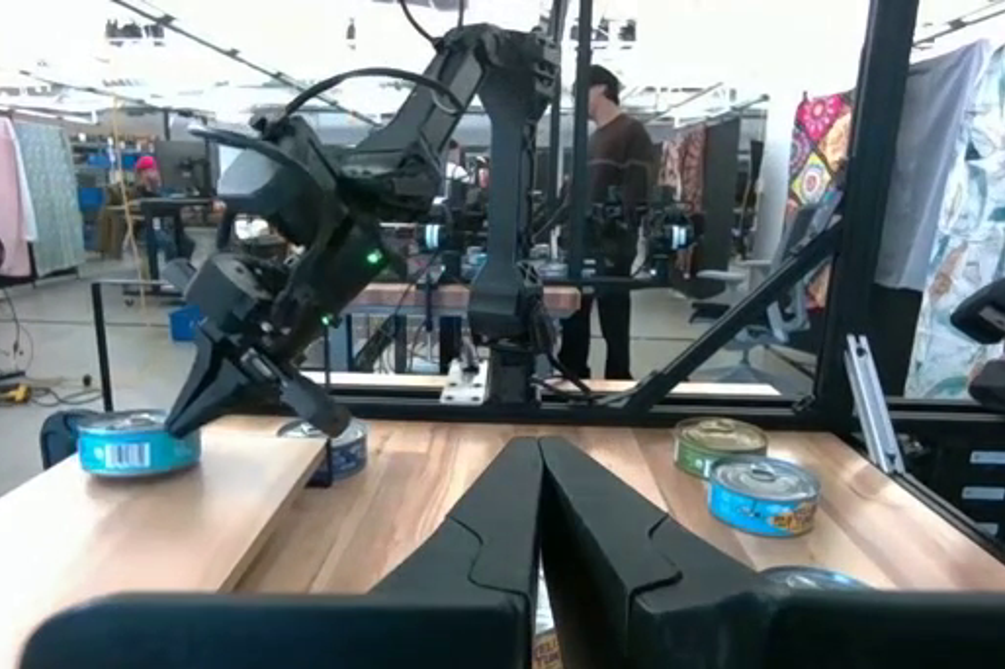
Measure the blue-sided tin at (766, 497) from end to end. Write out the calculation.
Physical size ≈ 7.9 cm
Endpoints: (711, 486), (816, 507)
Size in pixels = √((816 − 711)² + (507 − 486)²) = 107 px
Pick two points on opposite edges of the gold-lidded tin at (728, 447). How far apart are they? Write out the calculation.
Physical size ≈ 8.2 cm
Endpoints: (675, 447), (767, 447)
Size in pixels = 767 − 675 = 92 px
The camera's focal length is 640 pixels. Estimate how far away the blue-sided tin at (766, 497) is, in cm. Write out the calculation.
Depth = focal length × physical size / size in pixels = 640 × 7.9 / 107 = 47.3 cm
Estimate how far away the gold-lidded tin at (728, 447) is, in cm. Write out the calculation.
Depth = focal length × physical size / size in pixels = 640 × 8.2 / 92 = 57.0 cm
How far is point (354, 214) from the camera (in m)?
0.467
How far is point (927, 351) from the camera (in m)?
2.628
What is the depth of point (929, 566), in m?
0.452
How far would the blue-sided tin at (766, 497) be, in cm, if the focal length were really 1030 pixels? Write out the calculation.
Depth = focal length × physical size / size in pixels = 1030 × 7.9 / 107 = 76.0 cm
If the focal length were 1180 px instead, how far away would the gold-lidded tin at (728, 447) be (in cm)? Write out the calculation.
Depth = focal length × physical size / size in pixels = 1180 × 8.2 / 92 = 105.2 cm
